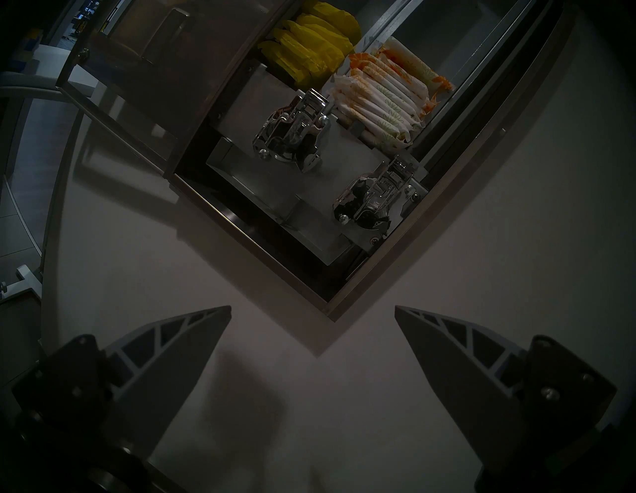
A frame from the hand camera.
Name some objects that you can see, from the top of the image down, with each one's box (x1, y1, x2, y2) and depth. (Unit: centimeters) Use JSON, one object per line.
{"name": "yellow wrapped pad", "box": [302, 0, 361, 45], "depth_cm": 24.8}
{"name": "yellow wrapped pad", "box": [296, 14, 346, 37], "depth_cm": 25.8}
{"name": "yellow wrapped pad", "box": [283, 20, 344, 73], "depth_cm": 26.0}
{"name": "yellow wrapped pad", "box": [306, 24, 354, 56], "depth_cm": 25.6}
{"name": "yellow wrapped pad", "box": [272, 28, 329, 81], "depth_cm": 26.4}
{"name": "white orange wrapped pad", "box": [379, 37, 454, 95], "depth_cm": 23.5}
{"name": "yellow wrapped pad", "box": [257, 41, 312, 91], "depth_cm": 27.5}

